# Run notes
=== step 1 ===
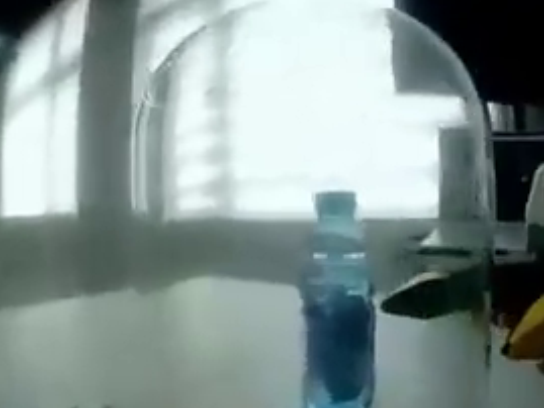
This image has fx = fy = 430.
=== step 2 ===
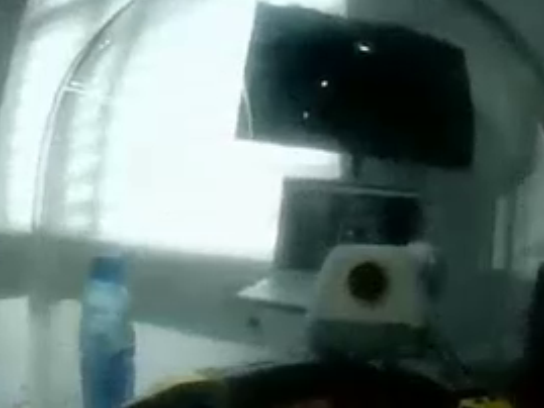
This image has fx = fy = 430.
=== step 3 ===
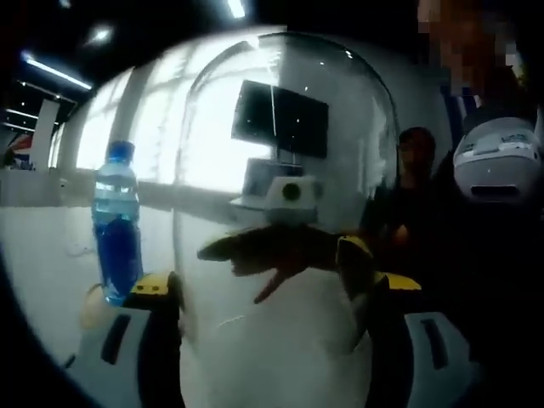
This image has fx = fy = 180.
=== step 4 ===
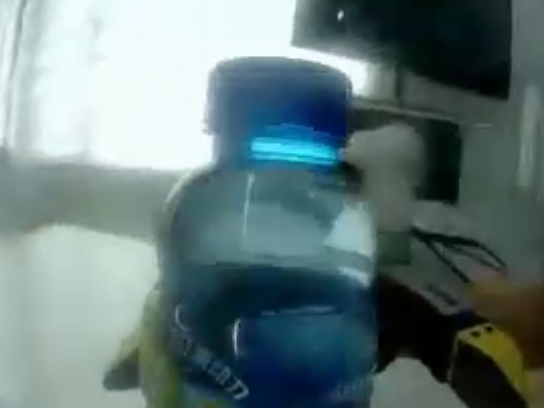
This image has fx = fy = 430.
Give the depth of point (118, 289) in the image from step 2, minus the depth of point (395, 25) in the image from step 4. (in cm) -49.8cm
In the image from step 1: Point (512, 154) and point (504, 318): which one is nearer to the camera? Point (504, 318)
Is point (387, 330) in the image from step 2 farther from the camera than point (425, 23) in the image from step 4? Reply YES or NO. NO
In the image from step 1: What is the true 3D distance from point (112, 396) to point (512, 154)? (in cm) 100.4cm
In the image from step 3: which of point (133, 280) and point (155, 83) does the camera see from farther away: Point (155, 83)
